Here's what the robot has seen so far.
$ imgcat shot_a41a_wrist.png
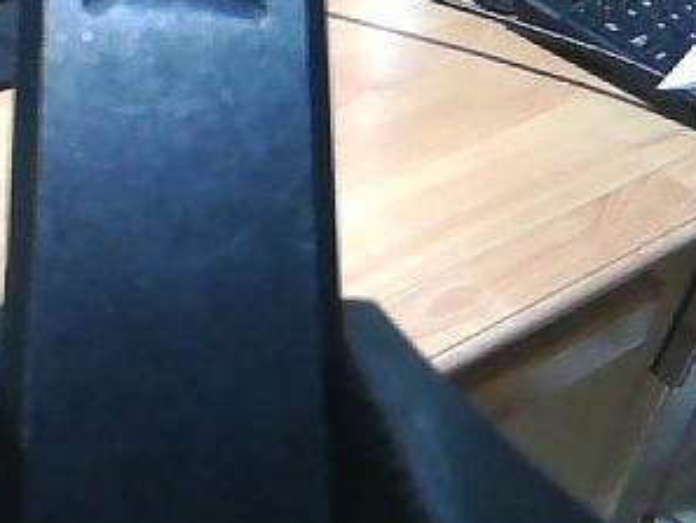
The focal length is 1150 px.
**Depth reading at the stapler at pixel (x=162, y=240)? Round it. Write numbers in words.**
four inches

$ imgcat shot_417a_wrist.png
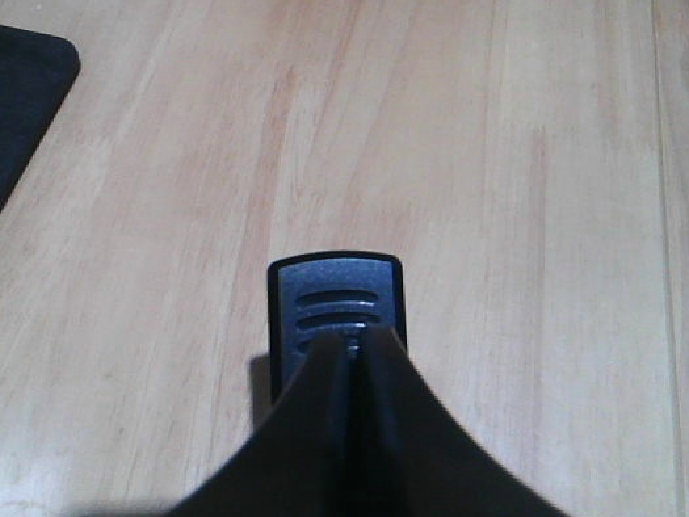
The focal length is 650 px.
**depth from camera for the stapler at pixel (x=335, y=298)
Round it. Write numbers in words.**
six inches

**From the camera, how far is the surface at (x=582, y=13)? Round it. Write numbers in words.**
thirteen inches

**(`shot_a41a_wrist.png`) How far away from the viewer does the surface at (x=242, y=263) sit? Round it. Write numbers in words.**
four inches

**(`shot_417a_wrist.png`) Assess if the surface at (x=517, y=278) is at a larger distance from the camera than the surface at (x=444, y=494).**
yes

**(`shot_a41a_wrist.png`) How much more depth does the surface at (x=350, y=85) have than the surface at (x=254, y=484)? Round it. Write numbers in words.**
twenty-six inches

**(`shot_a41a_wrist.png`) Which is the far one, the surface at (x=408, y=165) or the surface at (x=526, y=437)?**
the surface at (x=526, y=437)

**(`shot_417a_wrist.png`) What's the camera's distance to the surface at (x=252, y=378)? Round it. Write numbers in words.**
ten inches

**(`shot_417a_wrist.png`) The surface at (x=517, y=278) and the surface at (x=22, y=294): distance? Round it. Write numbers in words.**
eight inches

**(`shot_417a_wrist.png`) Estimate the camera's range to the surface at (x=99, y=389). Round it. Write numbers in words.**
nine inches

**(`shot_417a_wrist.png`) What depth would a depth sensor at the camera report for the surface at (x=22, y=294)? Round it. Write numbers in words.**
ten inches

